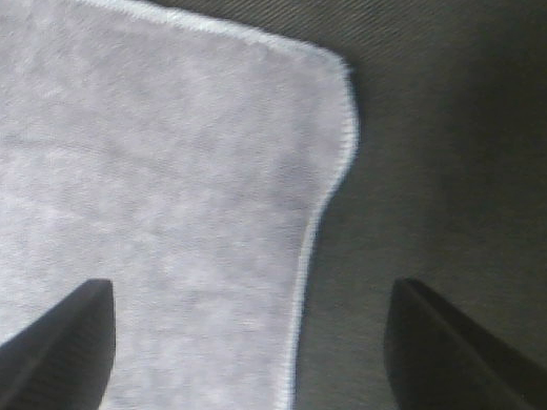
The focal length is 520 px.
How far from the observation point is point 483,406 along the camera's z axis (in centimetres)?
8.1

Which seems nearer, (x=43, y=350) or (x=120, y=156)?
(x=43, y=350)

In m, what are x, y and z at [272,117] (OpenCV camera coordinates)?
(0.000, -0.040, 0.237)

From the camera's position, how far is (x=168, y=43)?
0.233 meters

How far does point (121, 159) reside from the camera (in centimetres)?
24.1

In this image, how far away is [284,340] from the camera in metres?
0.251

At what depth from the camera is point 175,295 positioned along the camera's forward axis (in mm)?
250

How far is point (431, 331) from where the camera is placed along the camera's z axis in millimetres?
99

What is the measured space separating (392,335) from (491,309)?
0.147 m

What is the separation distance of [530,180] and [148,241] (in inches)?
6.83

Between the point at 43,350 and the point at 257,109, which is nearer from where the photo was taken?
the point at 43,350

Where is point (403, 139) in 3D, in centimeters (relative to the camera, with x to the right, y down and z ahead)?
(5.8, -2.9, 23.6)

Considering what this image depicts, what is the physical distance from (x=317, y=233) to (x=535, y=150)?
0.332ft

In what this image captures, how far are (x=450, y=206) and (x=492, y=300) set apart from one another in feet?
0.153

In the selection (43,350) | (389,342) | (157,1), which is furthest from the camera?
(157,1)

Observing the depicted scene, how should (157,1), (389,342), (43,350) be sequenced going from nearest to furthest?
(43,350) → (389,342) → (157,1)

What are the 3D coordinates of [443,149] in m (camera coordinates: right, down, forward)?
(0.075, -0.025, 0.236)

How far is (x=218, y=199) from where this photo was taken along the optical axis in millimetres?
243

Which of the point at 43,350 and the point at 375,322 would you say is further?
the point at 375,322

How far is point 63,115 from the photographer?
0.786ft

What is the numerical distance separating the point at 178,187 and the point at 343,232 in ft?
0.259

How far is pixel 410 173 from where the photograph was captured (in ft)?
0.782

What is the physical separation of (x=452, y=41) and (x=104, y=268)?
18.8 cm
